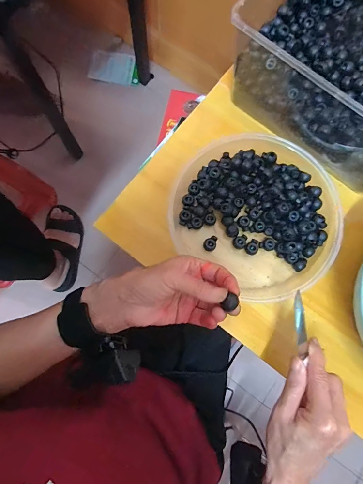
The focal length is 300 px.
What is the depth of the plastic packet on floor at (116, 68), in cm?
106.6
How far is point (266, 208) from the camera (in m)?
0.401
